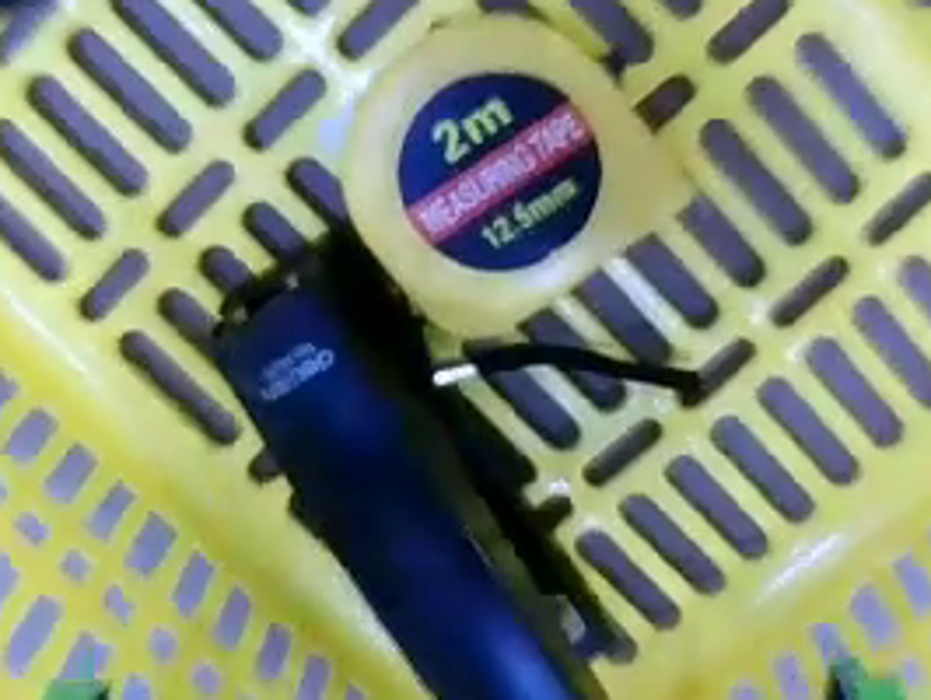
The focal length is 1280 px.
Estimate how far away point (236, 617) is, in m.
0.275
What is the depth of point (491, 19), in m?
0.247
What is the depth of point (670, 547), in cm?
29.5
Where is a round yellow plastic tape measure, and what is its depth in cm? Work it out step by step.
Position in the image: (502, 173)
Edges: (383, 260), (606, 80)
Size in the image = sqrt((606 - 383)**2 + (260 - 80)**2) = 287 px
Actual size ~ 5.6 cm
Distance from the camera = focal length * actual size / size in the image = 1280 * 5.6 / 287 = 25.0 cm
